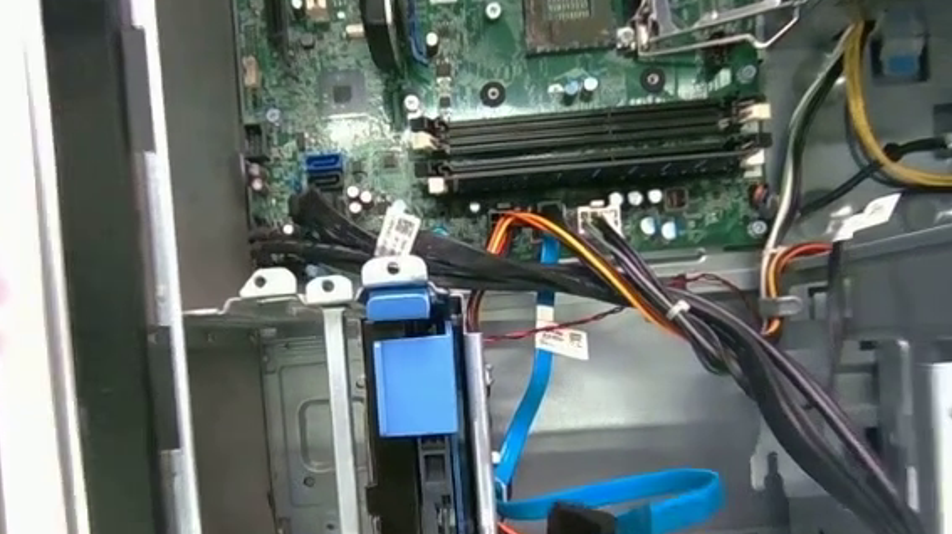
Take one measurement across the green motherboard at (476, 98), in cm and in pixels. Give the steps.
Actual size: about 23.7 cm
Endpoints: (242, 98), (758, 98)
Size in pixels = 758 - 242 = 516 px
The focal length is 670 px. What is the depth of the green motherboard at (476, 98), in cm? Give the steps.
Depth = focal length * actual size / size in pixels = 670 * 23.7 / 516 = 30.8 cm
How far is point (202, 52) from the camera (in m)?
0.27
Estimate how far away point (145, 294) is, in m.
0.17
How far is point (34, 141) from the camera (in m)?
0.34
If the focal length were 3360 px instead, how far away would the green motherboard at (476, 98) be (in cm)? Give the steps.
Depth = focal length * actual size / size in pixels = 3360 * 23.7 / 516 = 154.3 cm
